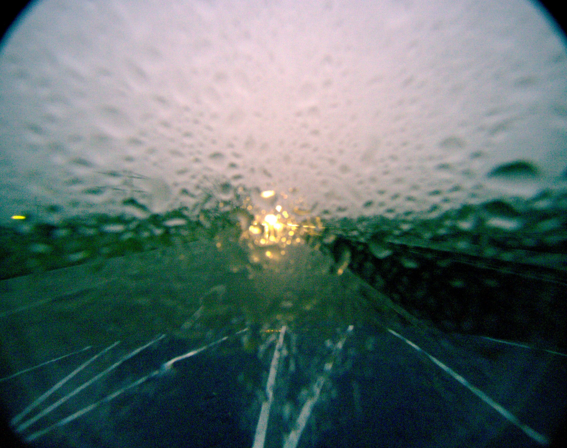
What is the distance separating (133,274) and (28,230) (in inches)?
2345

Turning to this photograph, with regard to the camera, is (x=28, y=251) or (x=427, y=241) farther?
(x=28, y=251)

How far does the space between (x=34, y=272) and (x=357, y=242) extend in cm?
1438

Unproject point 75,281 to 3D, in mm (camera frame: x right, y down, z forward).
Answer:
(-7178, 1890, 6844)

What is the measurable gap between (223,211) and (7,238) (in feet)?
128

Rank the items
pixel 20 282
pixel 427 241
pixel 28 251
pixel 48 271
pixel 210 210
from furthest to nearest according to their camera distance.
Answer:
pixel 210 210
pixel 28 251
pixel 48 271
pixel 20 282
pixel 427 241

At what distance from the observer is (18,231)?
1620 inches

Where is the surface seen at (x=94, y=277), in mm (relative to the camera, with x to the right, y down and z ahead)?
(-6880, 1866, 7214)

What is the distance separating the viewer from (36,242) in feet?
99.6

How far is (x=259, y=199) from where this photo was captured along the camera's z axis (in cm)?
6374

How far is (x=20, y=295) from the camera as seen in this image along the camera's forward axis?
5.59 metres

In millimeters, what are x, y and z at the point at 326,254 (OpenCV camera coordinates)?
(2204, 1490, 10477)

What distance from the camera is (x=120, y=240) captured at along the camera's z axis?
3466 centimetres

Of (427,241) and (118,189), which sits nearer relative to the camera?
(427,241)

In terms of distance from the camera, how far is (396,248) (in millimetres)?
7004

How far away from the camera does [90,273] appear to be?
26.5 ft

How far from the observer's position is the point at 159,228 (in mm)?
64792

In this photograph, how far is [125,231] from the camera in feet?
172

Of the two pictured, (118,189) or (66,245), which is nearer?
(66,245)

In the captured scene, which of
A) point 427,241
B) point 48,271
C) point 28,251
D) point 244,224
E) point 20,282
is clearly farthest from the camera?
point 244,224

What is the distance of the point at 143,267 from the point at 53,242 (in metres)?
37.9

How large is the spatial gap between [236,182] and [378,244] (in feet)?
169

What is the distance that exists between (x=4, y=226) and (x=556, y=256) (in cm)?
7073
